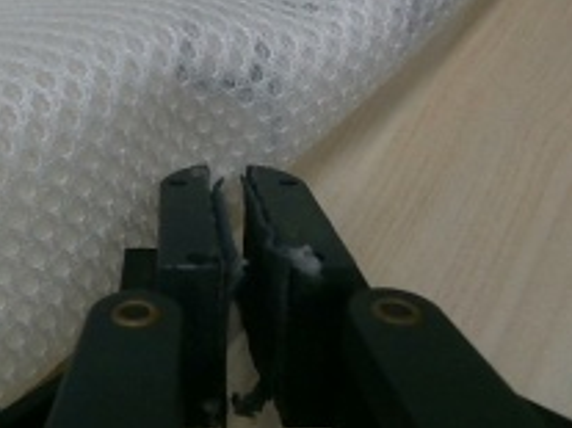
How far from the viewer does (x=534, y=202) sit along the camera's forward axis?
0.13 m

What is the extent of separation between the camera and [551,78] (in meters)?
0.14

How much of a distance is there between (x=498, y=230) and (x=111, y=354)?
88mm

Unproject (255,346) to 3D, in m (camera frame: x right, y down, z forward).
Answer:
(-0.005, 0.018, 0.085)

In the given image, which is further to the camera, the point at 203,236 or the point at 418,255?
the point at 418,255

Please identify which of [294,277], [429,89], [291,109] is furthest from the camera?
[429,89]

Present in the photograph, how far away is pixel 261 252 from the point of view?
8.3 cm

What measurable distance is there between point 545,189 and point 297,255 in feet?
0.24

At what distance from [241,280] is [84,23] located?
5.0cm

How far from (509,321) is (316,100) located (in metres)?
0.05

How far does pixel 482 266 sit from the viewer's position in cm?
12.2

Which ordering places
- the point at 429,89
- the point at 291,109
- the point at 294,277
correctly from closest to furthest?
the point at 294,277
the point at 291,109
the point at 429,89

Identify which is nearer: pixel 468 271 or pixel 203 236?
pixel 203 236

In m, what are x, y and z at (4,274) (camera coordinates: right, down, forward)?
(-0.043, 0.009, 0.086)

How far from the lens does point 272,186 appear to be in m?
0.09

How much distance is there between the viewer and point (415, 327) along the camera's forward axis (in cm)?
6.6

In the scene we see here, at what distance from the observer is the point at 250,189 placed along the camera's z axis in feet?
0.31

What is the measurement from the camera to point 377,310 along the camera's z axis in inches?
2.71

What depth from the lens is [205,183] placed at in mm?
93

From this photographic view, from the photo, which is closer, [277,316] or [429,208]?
[277,316]

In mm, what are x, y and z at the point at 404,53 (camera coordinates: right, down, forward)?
(24, -34, 130)

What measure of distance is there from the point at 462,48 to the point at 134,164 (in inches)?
3.26

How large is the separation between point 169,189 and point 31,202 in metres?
0.02
